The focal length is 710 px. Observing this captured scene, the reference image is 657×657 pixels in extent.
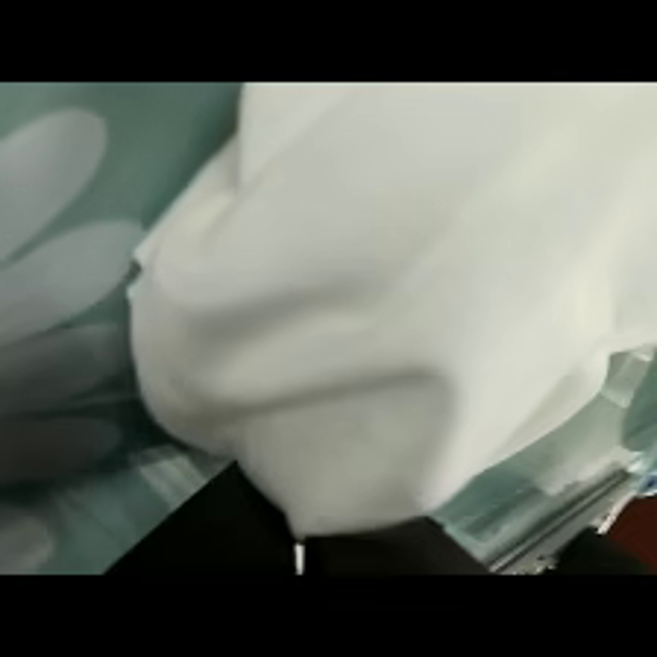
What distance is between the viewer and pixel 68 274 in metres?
0.105

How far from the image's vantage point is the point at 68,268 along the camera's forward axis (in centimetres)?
10.5
